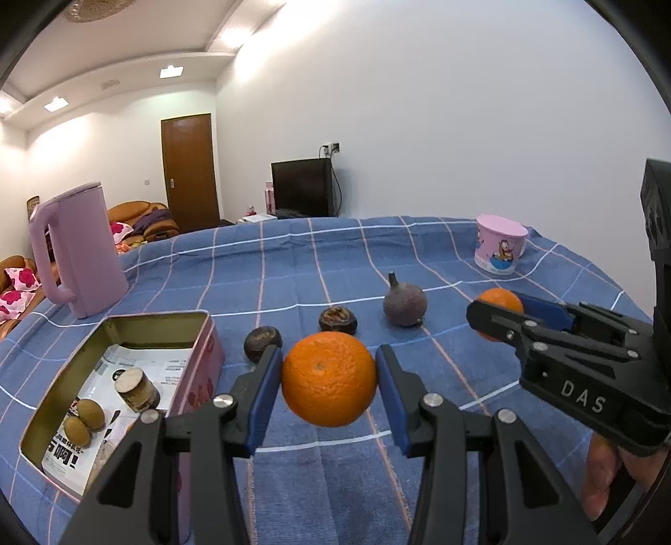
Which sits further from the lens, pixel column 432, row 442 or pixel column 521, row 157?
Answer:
Pixel column 521, row 157
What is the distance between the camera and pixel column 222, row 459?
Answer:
0.051 m
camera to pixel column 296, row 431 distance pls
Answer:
0.160 m
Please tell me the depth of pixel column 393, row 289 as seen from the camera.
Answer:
0.265 m
